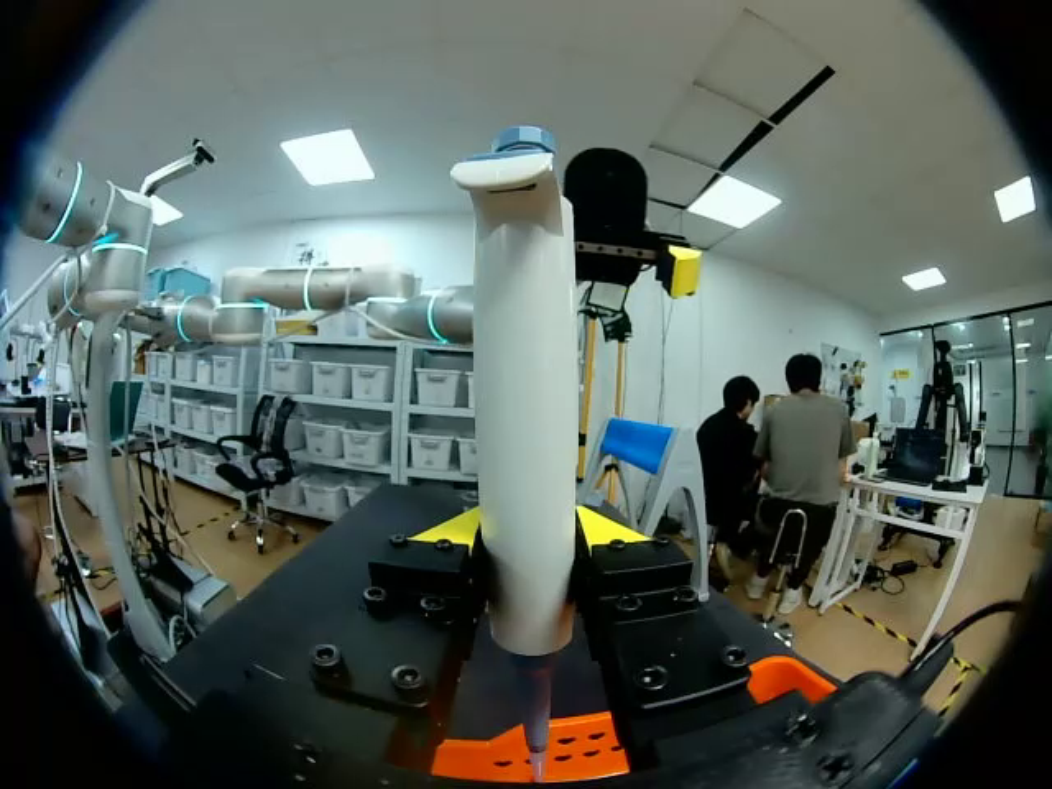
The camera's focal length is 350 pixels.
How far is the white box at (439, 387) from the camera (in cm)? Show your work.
True span ≈ 25.8 cm
Edges: (418, 386), (458, 389)
Apparent span = √((458 - 418)² + (389 - 386)²) = 40 px
Depth = focal length × true span / apparent span = 350 × 25.8 / 40 = 225.8 cm
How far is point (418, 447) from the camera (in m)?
2.122
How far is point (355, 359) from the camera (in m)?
2.415
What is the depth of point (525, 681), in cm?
26.0
